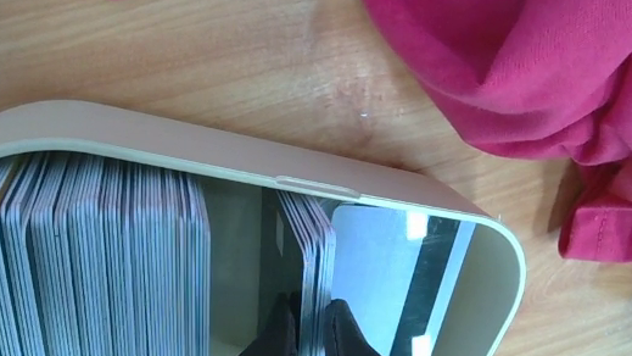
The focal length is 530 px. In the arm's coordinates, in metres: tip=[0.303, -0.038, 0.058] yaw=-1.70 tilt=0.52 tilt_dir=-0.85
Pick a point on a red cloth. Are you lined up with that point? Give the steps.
Red cloth: at (613, 51)
Spot straight below the gripper: (270, 221)
Gap right in the image ≈ 0.069 m
Gap up in the image ≈ 0.066 m
Image right, in the arm's axes = (cos(yaw), sin(yaw)) = (cos(-1.70), sin(-1.70)) = (-0.129, -0.992)
Image up, in the arm's axes = (-sin(yaw), cos(yaw)) = (0.992, -0.129)
Move = gap right × image right + gap up × image up = 0.069 × (-0.129, -0.992) + 0.066 × (0.992, -0.129) = (0.057, -0.077) m
Target = tip + move = (0.303, -0.038) + (0.057, -0.077) = (0.360, -0.115) m
Distance to move = √(0.057² + (-0.077)²) = 0.096 m
Lined up (within 0.02 m)? 0.096 ≥ 0.02, so no
